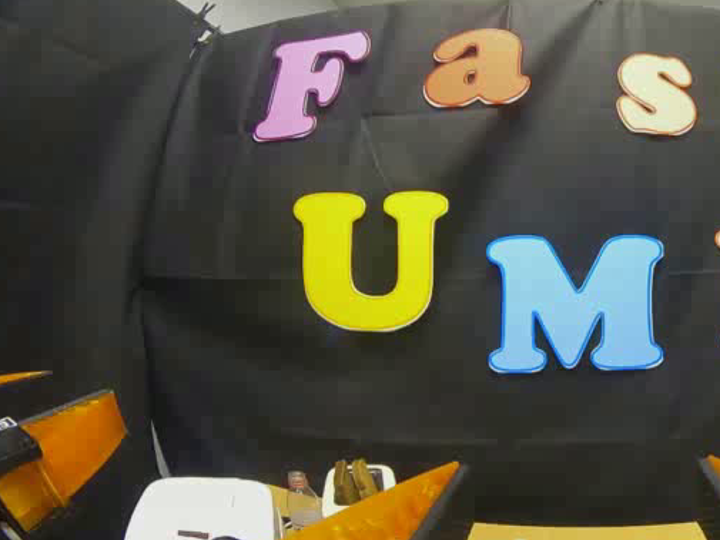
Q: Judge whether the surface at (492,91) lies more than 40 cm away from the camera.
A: Yes
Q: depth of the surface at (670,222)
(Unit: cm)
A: About 76.3 cm
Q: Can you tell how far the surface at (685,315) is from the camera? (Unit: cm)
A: About 72.8 cm
